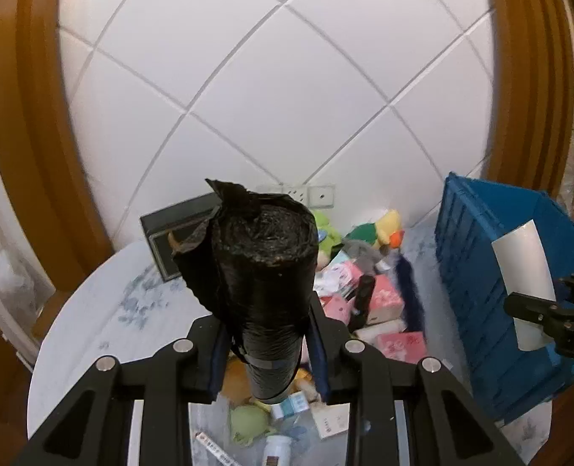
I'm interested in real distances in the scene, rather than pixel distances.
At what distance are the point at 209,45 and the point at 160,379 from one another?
0.780m

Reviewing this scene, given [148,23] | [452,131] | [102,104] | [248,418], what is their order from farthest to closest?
[452,131]
[102,104]
[148,23]
[248,418]

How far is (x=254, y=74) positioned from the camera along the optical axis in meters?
0.626

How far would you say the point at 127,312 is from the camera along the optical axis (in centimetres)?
60.3

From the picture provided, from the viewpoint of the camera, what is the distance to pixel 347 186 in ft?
2.716

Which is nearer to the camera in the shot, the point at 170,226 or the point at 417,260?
the point at 170,226

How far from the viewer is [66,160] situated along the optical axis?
0.601 meters

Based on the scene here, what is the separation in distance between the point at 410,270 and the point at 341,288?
257 mm

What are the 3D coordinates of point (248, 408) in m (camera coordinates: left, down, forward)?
(0.063, 0.312, 0.383)

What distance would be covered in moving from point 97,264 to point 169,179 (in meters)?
0.476

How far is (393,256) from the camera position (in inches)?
30.00

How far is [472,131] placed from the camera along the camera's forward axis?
71.1 cm

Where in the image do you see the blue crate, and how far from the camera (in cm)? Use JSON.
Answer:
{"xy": [477, 283], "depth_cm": 41.4}

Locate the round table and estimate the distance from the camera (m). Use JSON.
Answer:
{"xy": [97, 325], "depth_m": 0.549}

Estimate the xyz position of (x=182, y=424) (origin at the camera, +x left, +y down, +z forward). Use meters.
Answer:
(0.025, 0.049, 0.049)

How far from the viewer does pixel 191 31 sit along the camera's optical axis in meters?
0.534

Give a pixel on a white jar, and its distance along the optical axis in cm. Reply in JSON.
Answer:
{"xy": [276, 454], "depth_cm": 31.2}

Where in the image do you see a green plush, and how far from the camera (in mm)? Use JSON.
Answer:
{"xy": [248, 420], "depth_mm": 364}

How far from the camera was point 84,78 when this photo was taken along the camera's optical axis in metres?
0.550

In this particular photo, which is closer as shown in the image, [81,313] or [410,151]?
[81,313]

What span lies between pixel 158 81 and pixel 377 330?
880mm
